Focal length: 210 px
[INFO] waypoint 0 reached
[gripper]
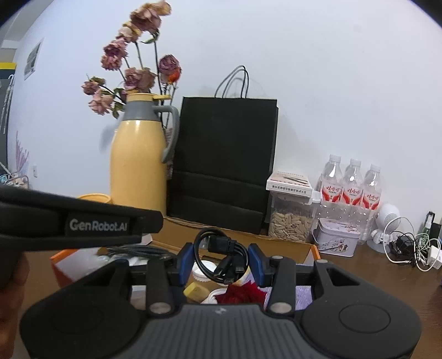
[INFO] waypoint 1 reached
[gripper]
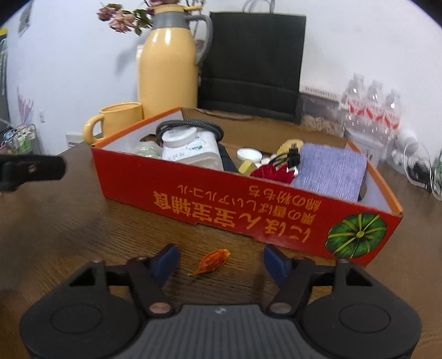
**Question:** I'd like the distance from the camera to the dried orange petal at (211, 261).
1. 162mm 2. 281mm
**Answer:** 1

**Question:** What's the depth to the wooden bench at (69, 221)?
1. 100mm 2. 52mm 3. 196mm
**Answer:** 3

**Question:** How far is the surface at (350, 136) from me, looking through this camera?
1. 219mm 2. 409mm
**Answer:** 2

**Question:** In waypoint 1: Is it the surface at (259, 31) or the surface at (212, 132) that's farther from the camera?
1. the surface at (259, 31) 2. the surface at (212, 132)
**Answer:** 1

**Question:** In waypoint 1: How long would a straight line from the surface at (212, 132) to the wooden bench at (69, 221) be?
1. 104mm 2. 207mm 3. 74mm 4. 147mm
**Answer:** 2

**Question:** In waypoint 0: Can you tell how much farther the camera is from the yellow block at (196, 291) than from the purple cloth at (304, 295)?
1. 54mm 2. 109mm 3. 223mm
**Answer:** 1

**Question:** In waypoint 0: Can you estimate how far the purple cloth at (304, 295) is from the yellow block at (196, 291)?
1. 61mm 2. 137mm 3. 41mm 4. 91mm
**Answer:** 2

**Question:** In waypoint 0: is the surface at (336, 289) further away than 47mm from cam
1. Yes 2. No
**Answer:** 1

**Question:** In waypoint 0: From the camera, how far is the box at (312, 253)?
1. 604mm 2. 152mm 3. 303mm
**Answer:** 3

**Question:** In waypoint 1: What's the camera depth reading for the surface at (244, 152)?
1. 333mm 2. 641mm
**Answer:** 1

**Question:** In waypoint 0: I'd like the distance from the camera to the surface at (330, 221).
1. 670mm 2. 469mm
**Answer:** 2

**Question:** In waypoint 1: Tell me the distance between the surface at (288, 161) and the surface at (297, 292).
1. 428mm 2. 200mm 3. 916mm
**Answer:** 2

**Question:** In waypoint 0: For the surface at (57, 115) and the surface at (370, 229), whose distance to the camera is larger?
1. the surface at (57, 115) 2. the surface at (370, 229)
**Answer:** 1

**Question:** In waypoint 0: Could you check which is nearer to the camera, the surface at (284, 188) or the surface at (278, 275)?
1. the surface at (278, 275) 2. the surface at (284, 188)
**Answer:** 1

